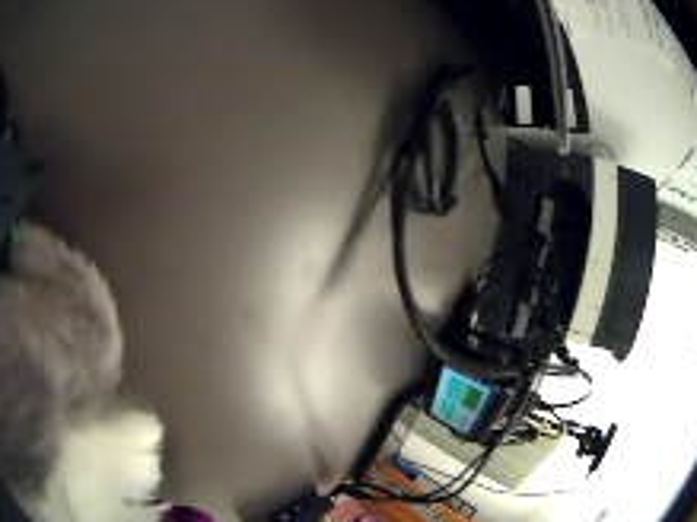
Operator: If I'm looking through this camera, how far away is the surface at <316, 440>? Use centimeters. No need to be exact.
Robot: Around 16 cm
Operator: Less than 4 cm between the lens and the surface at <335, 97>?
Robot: No
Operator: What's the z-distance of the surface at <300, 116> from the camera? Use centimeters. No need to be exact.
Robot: Around 9 cm
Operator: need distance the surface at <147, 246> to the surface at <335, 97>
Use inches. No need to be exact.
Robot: Around 4 in
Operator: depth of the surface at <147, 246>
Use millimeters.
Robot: Around 61 mm
